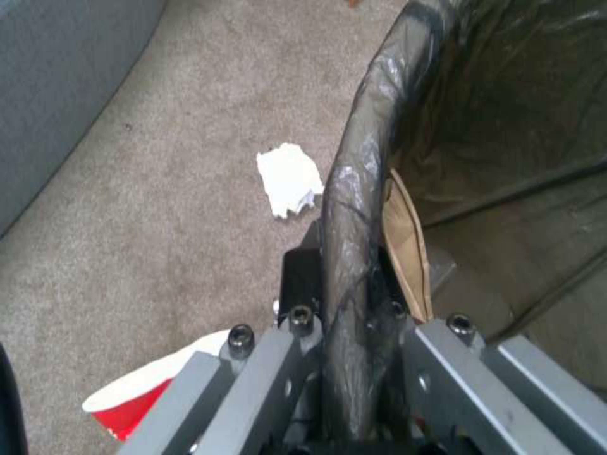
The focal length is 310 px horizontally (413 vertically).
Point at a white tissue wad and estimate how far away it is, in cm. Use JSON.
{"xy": [289, 172], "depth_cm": 50.8}
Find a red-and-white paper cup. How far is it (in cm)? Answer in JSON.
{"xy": [121, 405], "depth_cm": 30.7}
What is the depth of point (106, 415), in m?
0.31
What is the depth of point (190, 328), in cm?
42.3
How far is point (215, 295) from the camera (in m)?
0.44
